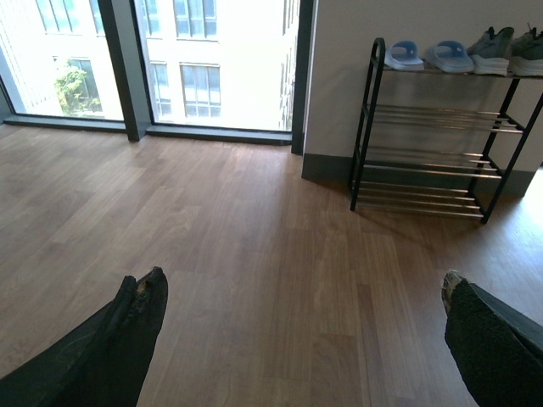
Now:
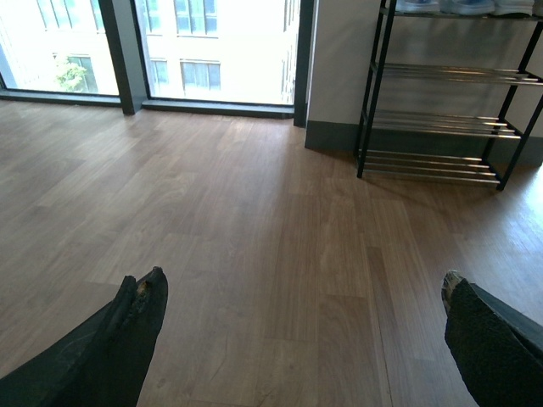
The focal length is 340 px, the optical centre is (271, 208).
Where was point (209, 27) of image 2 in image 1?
[208, 31]
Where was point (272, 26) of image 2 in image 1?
[272, 26]
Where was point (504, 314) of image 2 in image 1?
on the gripper
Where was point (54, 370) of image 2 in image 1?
on the gripper
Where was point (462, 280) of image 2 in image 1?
on the gripper
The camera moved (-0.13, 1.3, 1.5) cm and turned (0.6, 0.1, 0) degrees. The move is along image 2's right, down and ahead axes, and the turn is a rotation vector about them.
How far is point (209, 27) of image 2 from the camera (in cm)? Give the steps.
Match in image 1: (208, 31)
Lens distortion: small
Corrected for the turn = (208, 31) rotated by (-0.6, -0.1, 0) degrees = (208, 35)
Disparity in y = 35 - 27 = 8 px, too small to triangulate
Depth by eye: about 155.5 cm
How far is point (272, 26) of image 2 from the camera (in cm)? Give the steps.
Match in image 1: (272, 26)
Lens distortion: small
Corrected for the turn = (272, 26) rotated by (-0.6, -0.1, 0) degrees = (271, 31)
Disparity in y = 31 - 26 = 5 px, too small to triangulate
Depth by eye: about 150.9 cm
